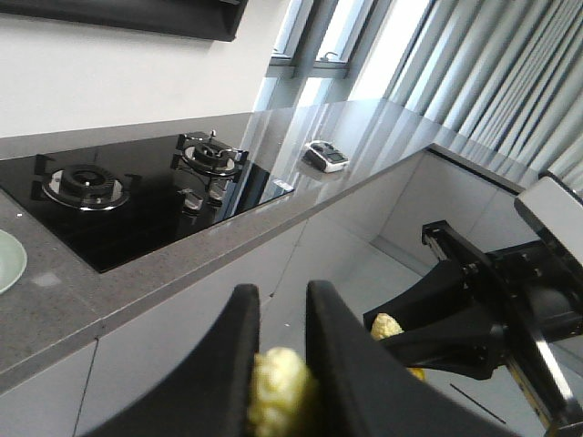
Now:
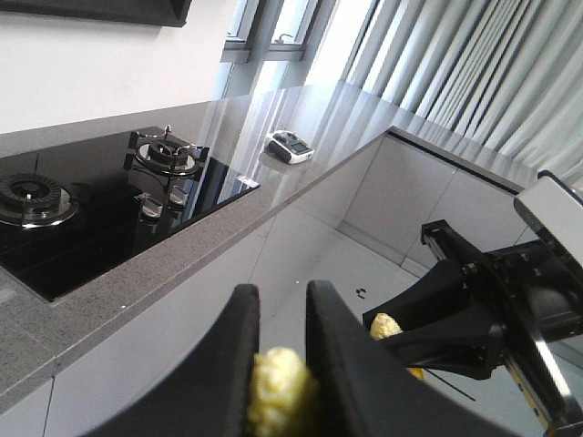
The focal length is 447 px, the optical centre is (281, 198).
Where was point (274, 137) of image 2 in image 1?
[312, 146]
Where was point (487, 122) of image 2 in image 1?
[533, 144]
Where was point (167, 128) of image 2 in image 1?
[211, 133]
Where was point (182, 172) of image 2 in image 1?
[223, 173]
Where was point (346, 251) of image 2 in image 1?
[381, 267]
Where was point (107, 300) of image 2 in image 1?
[148, 276]
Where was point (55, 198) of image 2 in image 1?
[109, 187]
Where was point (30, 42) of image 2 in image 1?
[96, 50]
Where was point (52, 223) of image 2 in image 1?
[105, 208]
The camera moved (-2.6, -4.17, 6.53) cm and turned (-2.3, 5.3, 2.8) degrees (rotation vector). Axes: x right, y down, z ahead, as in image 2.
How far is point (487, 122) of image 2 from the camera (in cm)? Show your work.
Same point in image 1: (533, 144)
Lens distortion: small
Corrected for the turn = (533, 144) rotated by (2.3, -5.3, -2.8) degrees = (479, 118)
Disparity in x = 479 - 487 = -8 px, too small to triangulate
Estimated depth ≈ 325.2 cm
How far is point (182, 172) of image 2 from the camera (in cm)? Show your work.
Same point in image 1: (223, 173)
Lens distortion: small
Corrected for the turn = (223, 173) rotated by (2.3, -5.3, -2.8) degrees = (178, 158)
Disparity in y = 158 - 172 = -14 px
Pixels from centre = 158 - 198 = -40 px
Depth = (focal length × move down - pixels from centre × move ahead) / disparity = (447 × (-4.17) - (-40) × 6.53) / (-14) = (-1863.99 - (-261.2)) / (-14) = -1602.79 / (-14) = 114.5 cm
